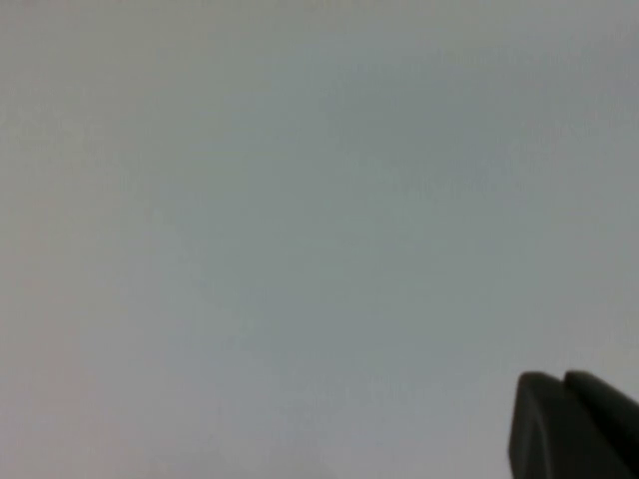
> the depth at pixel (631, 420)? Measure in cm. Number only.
9
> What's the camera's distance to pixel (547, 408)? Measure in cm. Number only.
10
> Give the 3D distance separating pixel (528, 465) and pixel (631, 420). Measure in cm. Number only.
2
